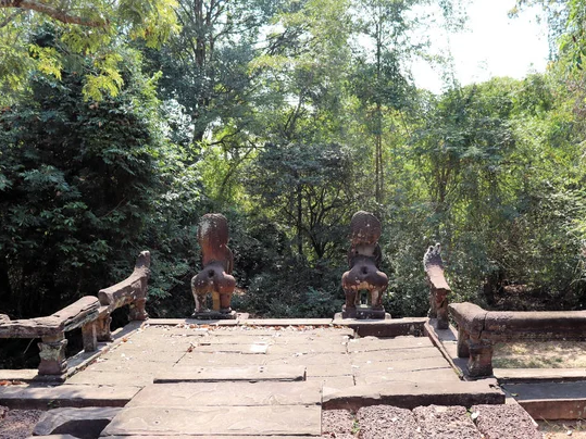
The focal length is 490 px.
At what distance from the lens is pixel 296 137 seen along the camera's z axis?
12306mm

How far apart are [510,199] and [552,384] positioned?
641 cm

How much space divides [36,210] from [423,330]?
272 inches

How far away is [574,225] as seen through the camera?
29.9ft

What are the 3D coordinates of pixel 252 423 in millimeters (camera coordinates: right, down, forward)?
(-261, 1326, 3165)

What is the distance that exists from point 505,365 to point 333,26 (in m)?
8.12

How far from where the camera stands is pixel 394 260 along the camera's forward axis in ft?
33.1

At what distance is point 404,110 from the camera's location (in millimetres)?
11329

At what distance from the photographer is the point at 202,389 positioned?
3.78 m

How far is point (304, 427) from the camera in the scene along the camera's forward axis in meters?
3.10

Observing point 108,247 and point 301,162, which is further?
point 301,162

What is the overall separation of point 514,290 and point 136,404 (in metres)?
10.3

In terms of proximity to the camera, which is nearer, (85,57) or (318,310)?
(85,57)

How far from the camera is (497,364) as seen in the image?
8278mm

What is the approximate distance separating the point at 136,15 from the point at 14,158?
4.37 m

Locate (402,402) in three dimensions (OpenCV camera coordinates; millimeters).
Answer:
(799, 1332, 3515)

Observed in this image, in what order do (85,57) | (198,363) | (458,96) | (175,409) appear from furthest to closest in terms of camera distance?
1. (458,96)
2. (85,57)
3. (198,363)
4. (175,409)

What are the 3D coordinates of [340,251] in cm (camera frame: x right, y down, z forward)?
(119, 80, 1202)

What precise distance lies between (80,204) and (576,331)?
755 cm

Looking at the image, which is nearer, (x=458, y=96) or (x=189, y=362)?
(x=189, y=362)

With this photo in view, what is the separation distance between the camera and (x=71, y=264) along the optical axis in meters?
8.85

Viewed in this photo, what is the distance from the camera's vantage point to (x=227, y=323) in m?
6.45

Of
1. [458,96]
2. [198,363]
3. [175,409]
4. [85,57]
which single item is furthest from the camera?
[458,96]
